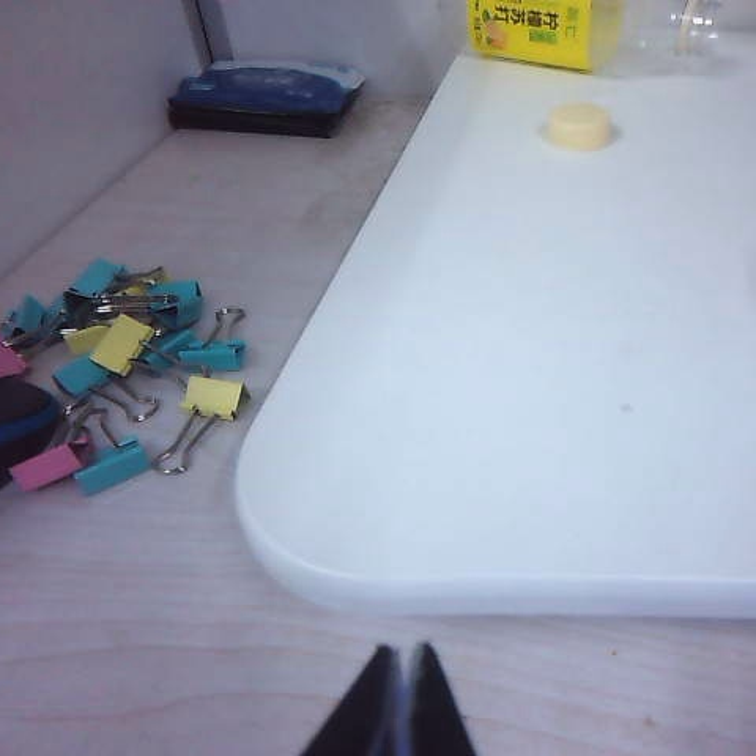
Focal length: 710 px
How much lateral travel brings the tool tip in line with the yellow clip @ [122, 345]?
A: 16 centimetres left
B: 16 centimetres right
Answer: A
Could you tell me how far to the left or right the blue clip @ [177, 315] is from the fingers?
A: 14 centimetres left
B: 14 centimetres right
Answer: A
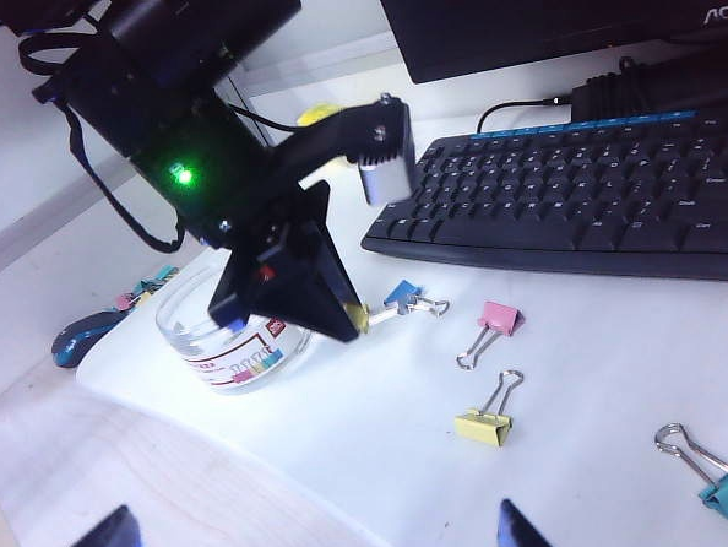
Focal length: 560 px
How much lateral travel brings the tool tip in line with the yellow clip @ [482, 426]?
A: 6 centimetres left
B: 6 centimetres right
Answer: B
